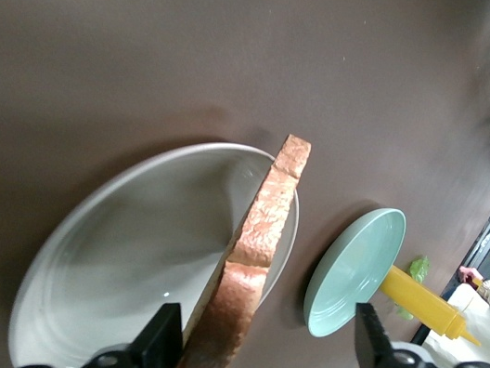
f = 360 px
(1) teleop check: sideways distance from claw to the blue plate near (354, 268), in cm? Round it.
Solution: Should be 10 centimeters right.
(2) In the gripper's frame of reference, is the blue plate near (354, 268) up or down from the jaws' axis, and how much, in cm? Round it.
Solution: Shift 9 centimeters down.
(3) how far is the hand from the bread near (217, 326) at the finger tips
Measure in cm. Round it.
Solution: Around 3 centimeters, I'd say.
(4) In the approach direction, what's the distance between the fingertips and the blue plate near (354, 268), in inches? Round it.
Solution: Estimated 13 inches.
